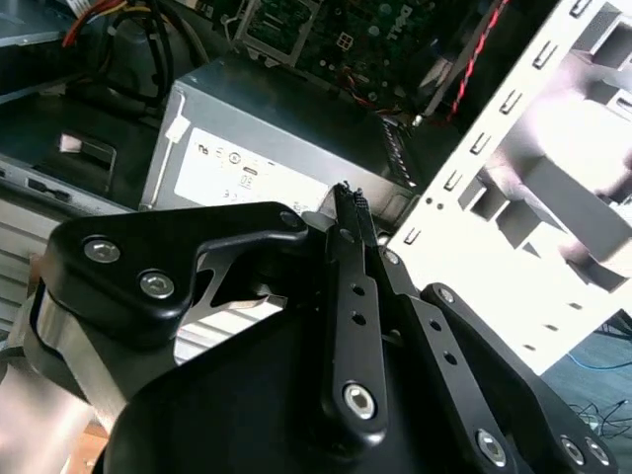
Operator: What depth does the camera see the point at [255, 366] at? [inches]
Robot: It's about 2.8 inches away.
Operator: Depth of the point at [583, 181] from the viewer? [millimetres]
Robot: About 373 millimetres.
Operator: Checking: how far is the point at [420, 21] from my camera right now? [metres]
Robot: 0.299 metres or so.
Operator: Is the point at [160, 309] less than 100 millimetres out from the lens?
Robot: Yes.
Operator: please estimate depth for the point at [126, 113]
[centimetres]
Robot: 35.1 centimetres or so.
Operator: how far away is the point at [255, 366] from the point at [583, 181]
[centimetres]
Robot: 41.2 centimetres
